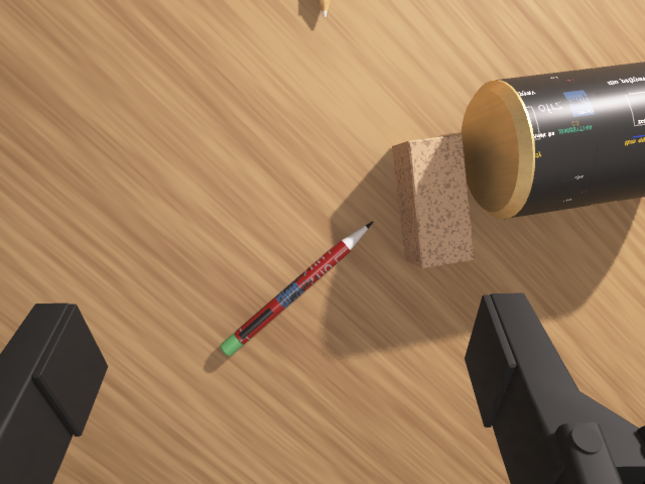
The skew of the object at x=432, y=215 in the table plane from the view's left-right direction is 82°.
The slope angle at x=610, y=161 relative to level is 21°.
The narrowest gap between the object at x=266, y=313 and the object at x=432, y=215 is 1.6 cm.
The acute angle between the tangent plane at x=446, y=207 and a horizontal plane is 0°.
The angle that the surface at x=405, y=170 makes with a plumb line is 0°.
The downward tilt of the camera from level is 80°.
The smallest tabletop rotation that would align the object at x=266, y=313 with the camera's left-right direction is 40°.
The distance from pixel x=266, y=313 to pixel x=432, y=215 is 9.9 cm.
